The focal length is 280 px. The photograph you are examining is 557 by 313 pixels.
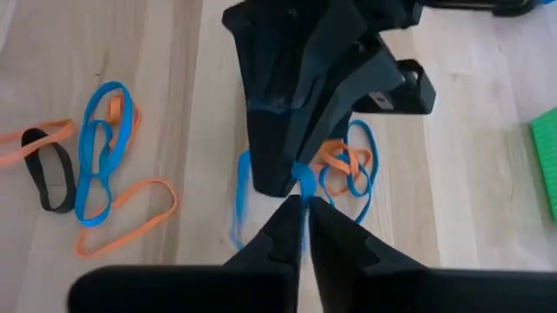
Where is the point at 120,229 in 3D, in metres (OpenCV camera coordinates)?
(-0.115, 0.052, 0.203)

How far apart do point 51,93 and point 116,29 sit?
7.4 centimetres

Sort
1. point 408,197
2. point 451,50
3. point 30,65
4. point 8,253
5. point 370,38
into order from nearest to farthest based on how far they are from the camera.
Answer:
point 370,38 < point 8,253 < point 30,65 < point 408,197 < point 451,50

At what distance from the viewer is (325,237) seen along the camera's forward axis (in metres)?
0.079

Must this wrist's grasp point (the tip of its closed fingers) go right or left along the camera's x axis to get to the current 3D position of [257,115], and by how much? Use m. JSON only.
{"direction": "left", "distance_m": 0.021}

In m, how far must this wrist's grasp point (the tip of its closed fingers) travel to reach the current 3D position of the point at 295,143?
0.026

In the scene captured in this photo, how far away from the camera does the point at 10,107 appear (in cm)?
20.3

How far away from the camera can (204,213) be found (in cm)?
22.1

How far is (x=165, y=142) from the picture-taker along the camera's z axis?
22.6 cm

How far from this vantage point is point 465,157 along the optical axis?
303 mm

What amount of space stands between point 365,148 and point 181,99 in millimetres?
173

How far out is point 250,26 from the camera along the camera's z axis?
118 millimetres

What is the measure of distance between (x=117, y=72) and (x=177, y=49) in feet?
0.173

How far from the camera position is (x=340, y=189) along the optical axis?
25.6 centimetres

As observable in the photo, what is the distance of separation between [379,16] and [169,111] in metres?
0.174

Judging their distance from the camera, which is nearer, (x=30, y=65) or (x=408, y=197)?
(x=30, y=65)

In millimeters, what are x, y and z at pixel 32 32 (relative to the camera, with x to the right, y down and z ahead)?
(-194, -98, 219)

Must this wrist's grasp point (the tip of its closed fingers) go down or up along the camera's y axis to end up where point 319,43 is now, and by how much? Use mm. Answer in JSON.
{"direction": "up", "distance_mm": 61}

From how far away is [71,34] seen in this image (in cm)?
22.7

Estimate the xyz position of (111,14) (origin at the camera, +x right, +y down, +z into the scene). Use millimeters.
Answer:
(-144, -123, 239)

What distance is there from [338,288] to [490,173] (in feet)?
1.055

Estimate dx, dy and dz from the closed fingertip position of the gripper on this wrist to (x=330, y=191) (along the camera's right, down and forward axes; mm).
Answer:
(34, 12, 143)

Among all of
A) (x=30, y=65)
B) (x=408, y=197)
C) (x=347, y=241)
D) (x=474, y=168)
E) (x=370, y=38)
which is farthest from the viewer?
(x=474, y=168)

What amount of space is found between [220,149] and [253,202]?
0.168ft

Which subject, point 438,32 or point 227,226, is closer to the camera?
point 227,226

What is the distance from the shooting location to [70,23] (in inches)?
8.98
